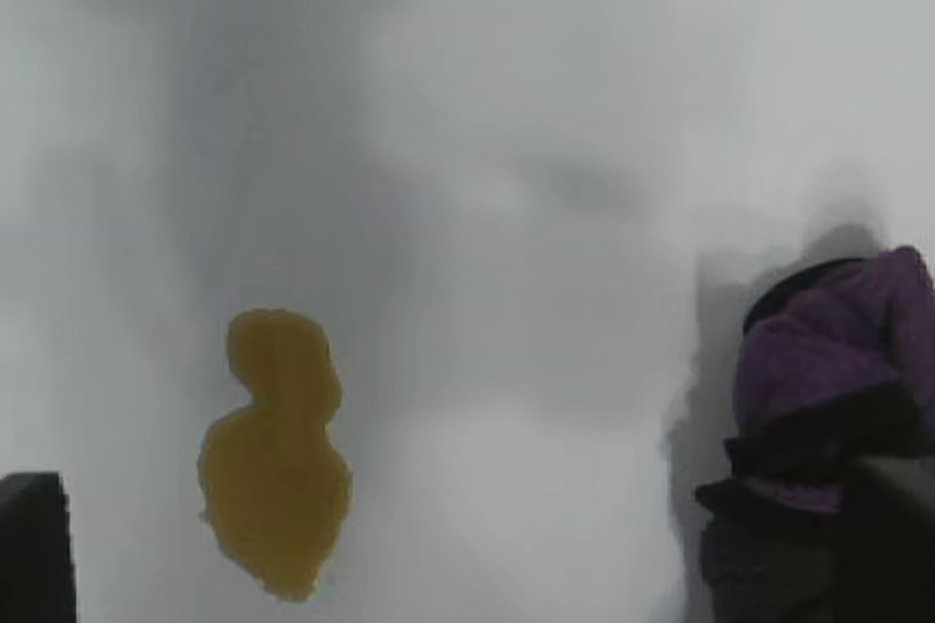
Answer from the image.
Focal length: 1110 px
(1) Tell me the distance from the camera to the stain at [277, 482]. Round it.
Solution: 29 cm
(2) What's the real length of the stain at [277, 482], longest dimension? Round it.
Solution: 7 cm
